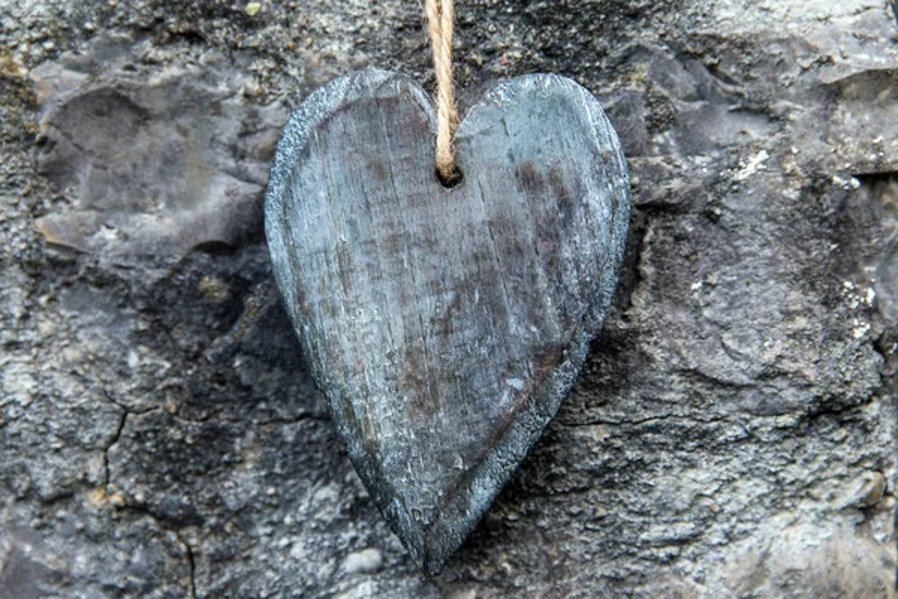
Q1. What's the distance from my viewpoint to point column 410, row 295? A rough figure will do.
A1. ~30 cm

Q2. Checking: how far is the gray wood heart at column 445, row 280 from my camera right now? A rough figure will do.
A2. ~30 cm

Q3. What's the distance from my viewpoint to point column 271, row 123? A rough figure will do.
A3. ~32 cm

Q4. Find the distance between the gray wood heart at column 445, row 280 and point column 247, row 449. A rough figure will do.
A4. ~6 cm

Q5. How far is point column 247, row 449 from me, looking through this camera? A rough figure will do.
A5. ~31 cm

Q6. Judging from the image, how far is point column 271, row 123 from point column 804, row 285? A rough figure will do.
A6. ~12 cm

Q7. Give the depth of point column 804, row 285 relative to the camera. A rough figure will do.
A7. ~31 cm

